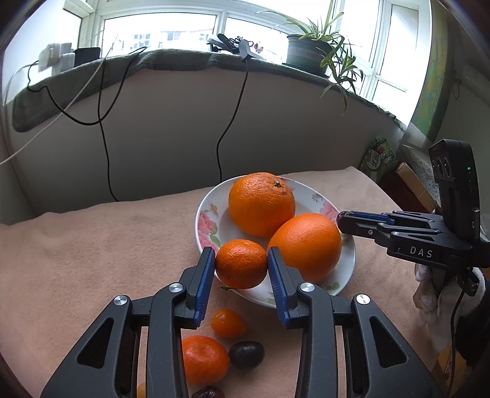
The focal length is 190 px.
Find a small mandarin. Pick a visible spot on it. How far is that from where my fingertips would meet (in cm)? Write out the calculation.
Where the fingertips would meet: at (241, 252), depth ≈ 13.1 cm
Small mandarin: at (241, 264), depth ≈ 10.9 cm
Ahead = object depth − fingertip depth = 10.9 − 13.1 = -2.2 cm
Right of the fingertips ≈ 0.0 cm
Down from the fingertips ≈ 0.1 cm
Straight-line distance = √(ahead² + right² + down²) = √((-2.2)² + 0.0² + 0.1²) = 2.2 cm
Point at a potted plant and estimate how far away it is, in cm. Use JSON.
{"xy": [309, 51], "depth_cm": 35.2}
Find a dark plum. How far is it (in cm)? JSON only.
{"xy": [246, 353], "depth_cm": 10.2}
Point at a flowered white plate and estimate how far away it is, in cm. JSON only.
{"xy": [204, 220], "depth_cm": 18.3}
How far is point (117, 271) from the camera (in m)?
0.15
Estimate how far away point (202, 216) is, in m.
0.18
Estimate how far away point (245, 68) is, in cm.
28.8
